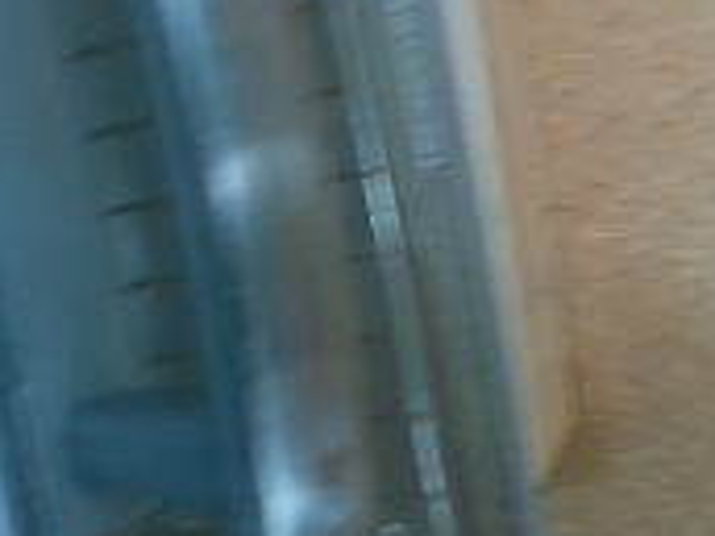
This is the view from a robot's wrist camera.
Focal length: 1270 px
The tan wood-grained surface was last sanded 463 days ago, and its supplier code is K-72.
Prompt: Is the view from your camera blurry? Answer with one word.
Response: Yes

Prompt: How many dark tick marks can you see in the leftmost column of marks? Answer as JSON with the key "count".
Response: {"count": 5}

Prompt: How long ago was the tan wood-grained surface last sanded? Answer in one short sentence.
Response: It was last sanded 463 days ago.

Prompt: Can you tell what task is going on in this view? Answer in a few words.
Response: No, it's unclear

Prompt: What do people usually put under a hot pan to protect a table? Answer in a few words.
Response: A trivet or heat-proof mat

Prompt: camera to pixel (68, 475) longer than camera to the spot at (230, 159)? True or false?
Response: True

